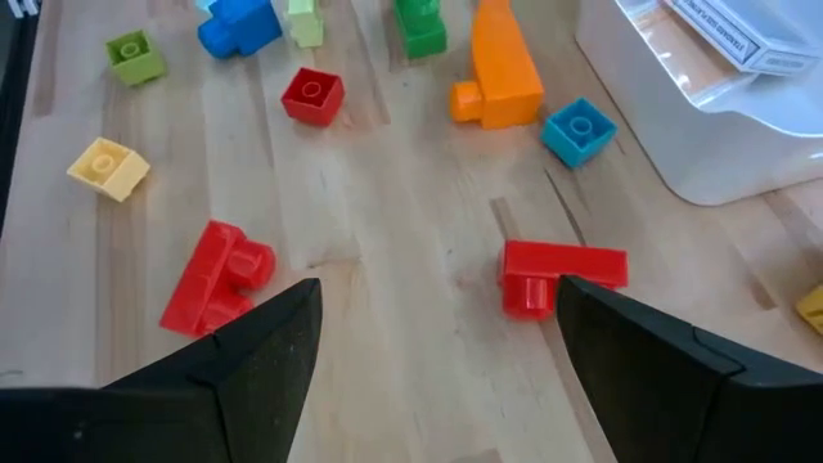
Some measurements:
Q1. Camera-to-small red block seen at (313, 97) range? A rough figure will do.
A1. 0.29 m.

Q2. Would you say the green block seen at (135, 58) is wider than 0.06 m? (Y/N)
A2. N.

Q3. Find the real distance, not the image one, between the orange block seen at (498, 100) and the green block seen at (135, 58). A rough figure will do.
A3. 0.27 m.

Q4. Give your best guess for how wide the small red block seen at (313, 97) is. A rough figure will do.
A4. 0.04 m.

